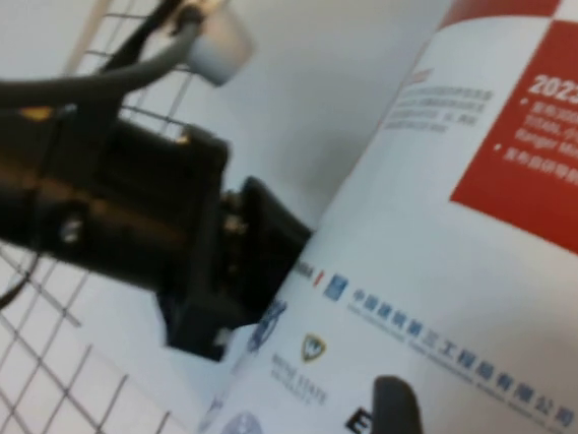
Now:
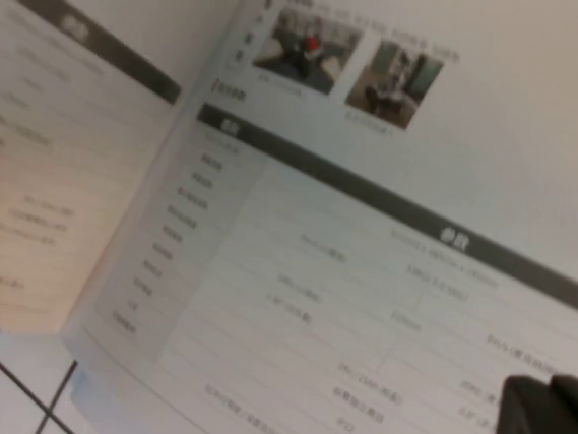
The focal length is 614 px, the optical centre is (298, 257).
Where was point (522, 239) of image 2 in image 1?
out of view
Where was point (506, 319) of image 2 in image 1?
out of view
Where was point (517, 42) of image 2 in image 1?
out of view
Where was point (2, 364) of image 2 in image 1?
out of view
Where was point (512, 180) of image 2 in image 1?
out of view
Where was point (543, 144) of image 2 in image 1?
out of view
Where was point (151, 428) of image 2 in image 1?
out of view
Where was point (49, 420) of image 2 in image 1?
out of view
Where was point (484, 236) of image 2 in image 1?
out of view
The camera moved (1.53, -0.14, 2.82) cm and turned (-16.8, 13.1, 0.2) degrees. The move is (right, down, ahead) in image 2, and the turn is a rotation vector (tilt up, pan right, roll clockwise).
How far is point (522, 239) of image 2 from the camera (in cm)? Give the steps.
Same point in image 1: out of view, so can't triangulate
Estimated depth ≈ 18.9 cm
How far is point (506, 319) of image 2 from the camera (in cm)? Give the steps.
Same point in image 1: out of view, so can't triangulate
Estimated depth ≈ 18.7 cm
